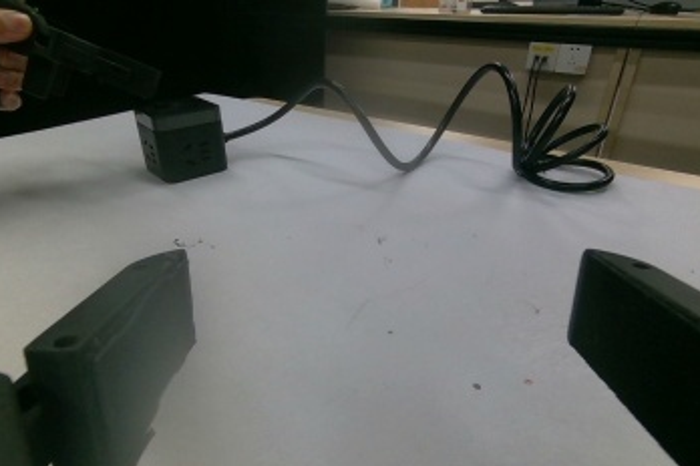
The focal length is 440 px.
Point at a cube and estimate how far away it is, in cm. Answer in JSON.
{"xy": [180, 137], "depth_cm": 35.3}
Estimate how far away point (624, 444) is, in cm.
15.6
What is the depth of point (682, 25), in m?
1.099
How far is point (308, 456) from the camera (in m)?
0.154
